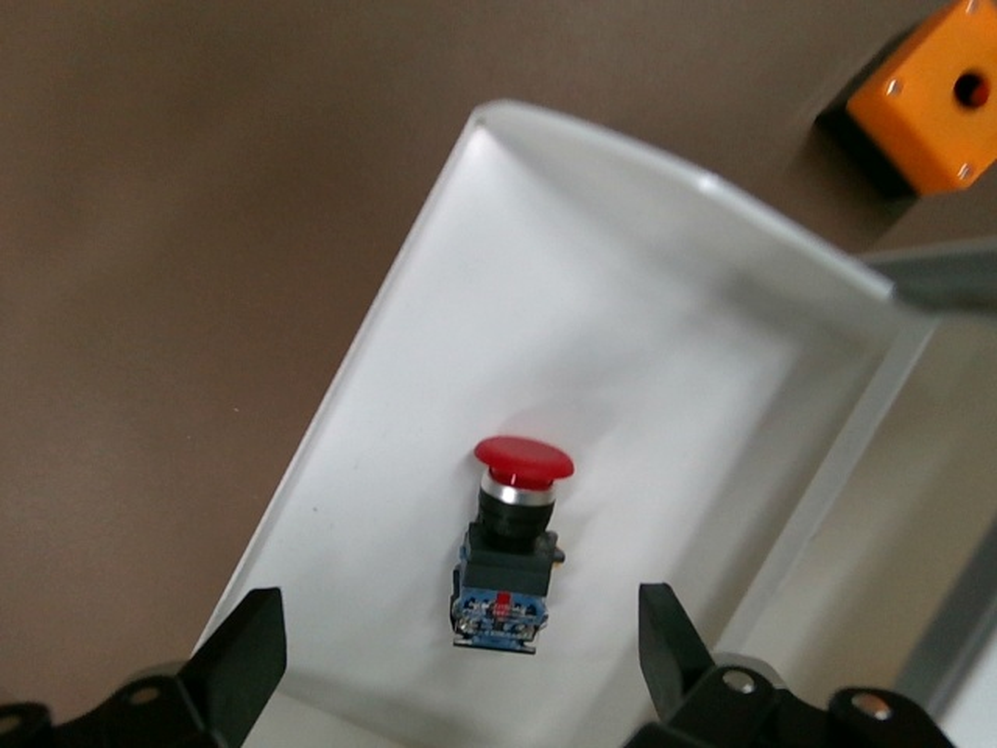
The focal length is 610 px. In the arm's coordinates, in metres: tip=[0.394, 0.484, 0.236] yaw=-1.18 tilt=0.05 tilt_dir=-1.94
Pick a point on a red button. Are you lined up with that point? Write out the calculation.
Red button: pixel (511, 535)
Where the gripper would land: (466, 488)
Error right in the image ≈ 0.018 m
Error up in the image ≈ -0.013 m
Image right, in the arm's axes = (cos(yaw), sin(yaw)) = (cos(-1.18), sin(-1.18)) = (0.381, -0.925)
Image up, in the arm's axes = (-sin(yaw), cos(yaw)) = (0.925, 0.381)
Move = error right · image right + error up · image up = 0.018 · (0.381, -0.925) + (-0.013) · (0.925, 0.381) = (-0.005, -0.022) m
New position = tip + move = (0.394, 0.484) + (-0.005, -0.022) = (0.389, 0.462) m
Length of the move = √((-0.005)² + (-0.022)²) = 0.023 m
Lined up (within 0.02 m)? 0.023 ≥ 0.02, so no
